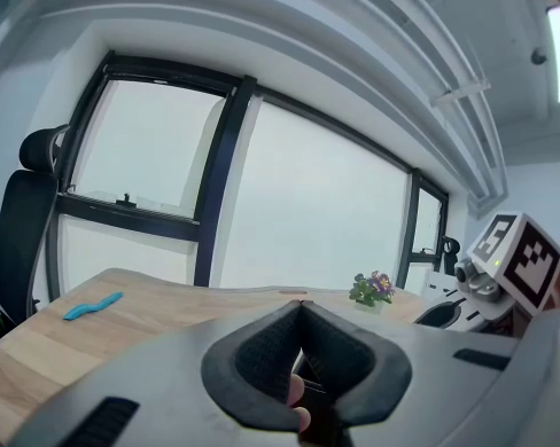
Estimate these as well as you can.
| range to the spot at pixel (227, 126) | 0.79 metres |
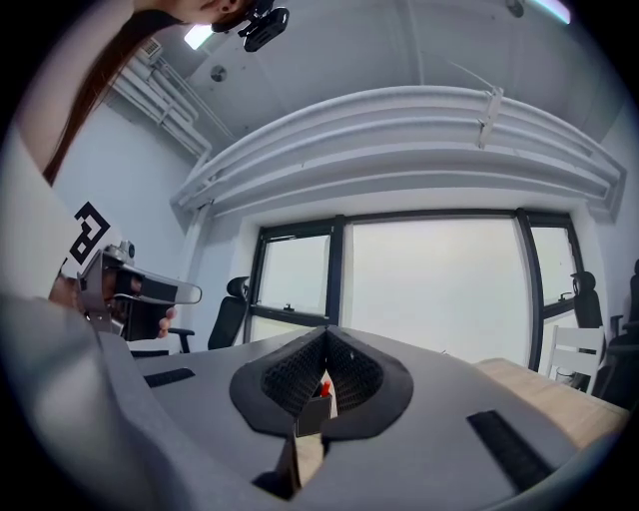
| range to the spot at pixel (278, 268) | 1.45 metres |
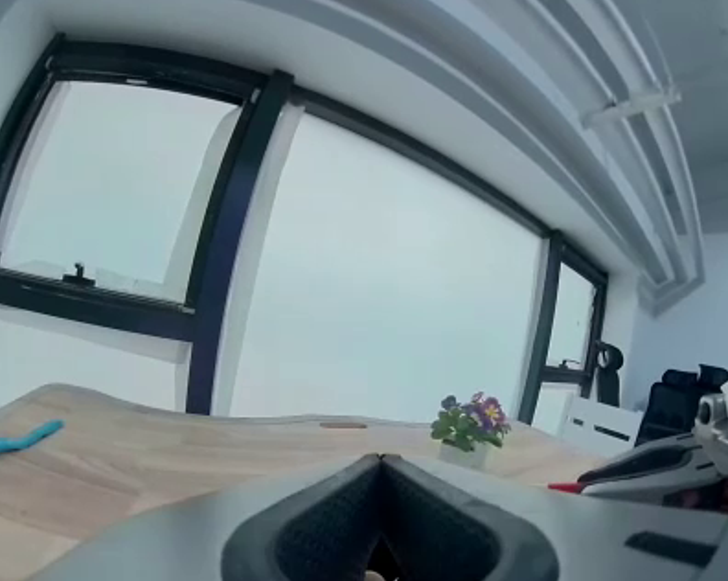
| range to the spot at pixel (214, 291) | 0.75 metres |
